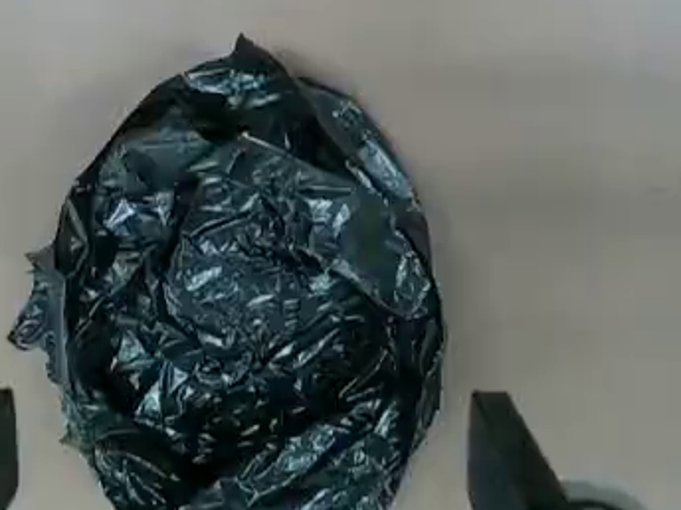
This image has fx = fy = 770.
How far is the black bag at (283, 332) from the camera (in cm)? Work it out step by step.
True size: about 30.7 cm
Endpoints: (64, 206), (430, 417)
Apparent size = sqrt((430 - 64)^2 + (417 - 206)^2) = 422 px
Distance from the camera = focal length * true size / apparent size = 770 * 30.7 / 422 = 56.0 cm
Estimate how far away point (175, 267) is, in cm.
61.2
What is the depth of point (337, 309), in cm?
62.3
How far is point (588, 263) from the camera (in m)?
0.624
